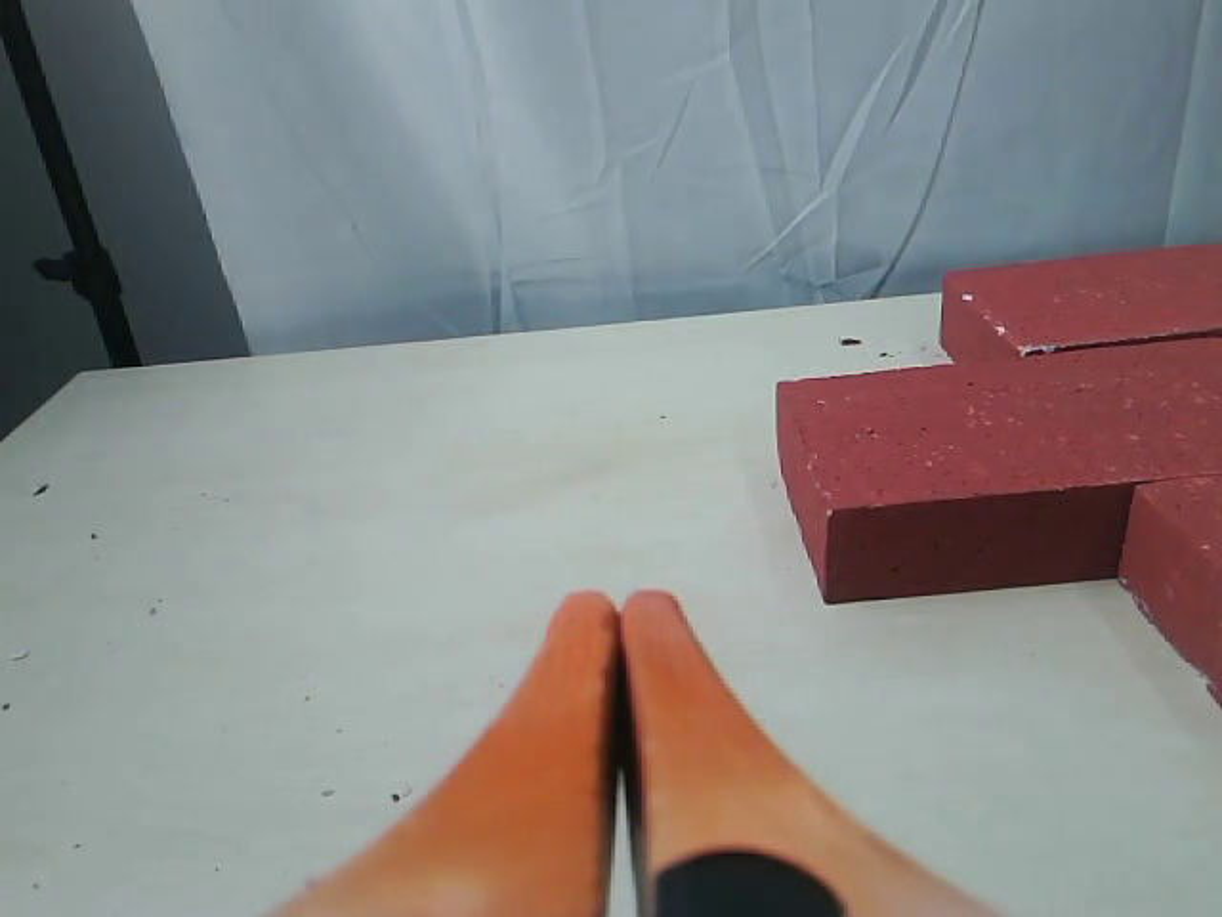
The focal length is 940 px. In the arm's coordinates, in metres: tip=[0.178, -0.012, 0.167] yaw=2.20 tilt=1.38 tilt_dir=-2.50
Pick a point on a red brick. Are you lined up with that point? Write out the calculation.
Red brick: pixel (991, 470)
Going straight down, the gripper lands: below the image
Gap right in the image ~ 0.153 m
Gap up in the image ~ 0.244 m
Image right, in the arm's axes = (cos(yaw), sin(yaw)) = (cos(2.20), sin(2.20)) = (-0.589, 0.808)
Image up, in the arm's axes = (-sin(yaw), cos(yaw)) = (-0.808, -0.589)
Move = gap right * image right + gap up * image up = 0.153 * (-0.589, 0.808) + 0.244 * (-0.808, -0.589) = (-0.287, -0.020) m
Goal = tip + move = (0.178, -0.012) + (-0.287, -0.020) = (-0.109, -0.032) m
Length of the move = sqrt((-0.287)**2 + (-0.020)**2) = 0.288 m
Lined up (within 0.02 m)? 0.288 >= 0.02, so no
